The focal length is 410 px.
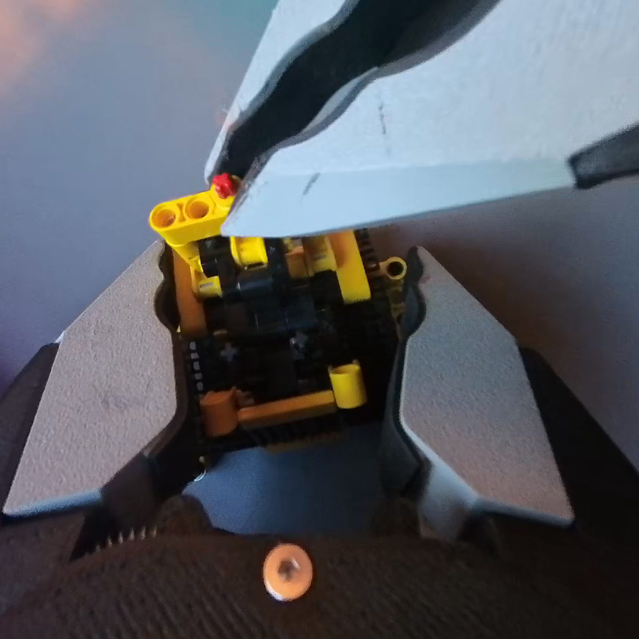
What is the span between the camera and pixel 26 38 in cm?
19.6

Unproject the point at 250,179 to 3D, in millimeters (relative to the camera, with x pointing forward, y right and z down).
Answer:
(77, -14, -28)

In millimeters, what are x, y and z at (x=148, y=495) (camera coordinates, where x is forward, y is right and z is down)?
(69, -29, 28)

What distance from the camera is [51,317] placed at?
0.534 ft

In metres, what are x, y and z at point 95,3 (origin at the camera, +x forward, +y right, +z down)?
(0.198, -0.120, -0.170)

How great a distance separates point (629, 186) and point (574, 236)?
30 mm

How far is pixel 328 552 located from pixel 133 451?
1.37 inches

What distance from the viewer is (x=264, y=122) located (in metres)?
0.07

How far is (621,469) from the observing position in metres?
0.07

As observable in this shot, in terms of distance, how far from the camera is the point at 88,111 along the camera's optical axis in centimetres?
18.4

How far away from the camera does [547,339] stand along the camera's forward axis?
5.94 inches

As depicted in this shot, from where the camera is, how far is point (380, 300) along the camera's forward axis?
12.4 cm

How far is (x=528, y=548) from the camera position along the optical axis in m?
0.06

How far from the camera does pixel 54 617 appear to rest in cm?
4.7
